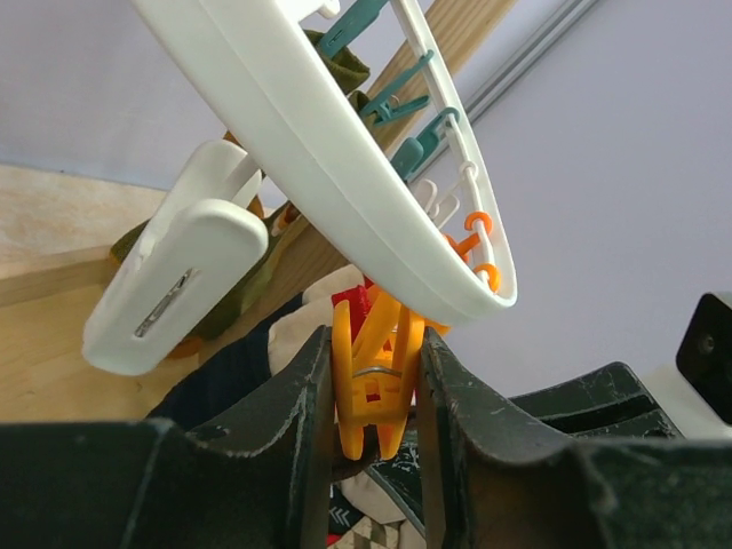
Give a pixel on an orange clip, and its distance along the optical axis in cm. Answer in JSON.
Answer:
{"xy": [375, 355], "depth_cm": 13.6}

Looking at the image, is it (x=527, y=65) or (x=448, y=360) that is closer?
(x=448, y=360)

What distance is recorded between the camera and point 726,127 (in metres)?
0.629

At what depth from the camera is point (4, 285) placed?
1.410ft

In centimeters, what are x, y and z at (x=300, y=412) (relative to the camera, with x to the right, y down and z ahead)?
(-1.1, 2.4, 8.5)

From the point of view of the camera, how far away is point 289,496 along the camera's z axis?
0.214ft

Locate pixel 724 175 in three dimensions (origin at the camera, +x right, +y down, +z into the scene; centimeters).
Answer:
(46.8, -12.9, 62.9)

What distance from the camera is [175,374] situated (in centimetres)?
51.9

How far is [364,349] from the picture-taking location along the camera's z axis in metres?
0.134

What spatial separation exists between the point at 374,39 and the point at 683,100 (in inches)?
16.96

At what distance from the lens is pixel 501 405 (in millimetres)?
87

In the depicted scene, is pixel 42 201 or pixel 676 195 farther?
pixel 676 195

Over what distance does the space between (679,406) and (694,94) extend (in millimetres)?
628

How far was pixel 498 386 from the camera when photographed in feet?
2.670

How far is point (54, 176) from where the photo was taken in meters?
0.585

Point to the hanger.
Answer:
[319, 154]

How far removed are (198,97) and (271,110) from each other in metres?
0.606

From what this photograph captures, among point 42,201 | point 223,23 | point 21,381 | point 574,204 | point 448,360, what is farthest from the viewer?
point 574,204

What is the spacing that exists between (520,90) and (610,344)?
43.3 cm
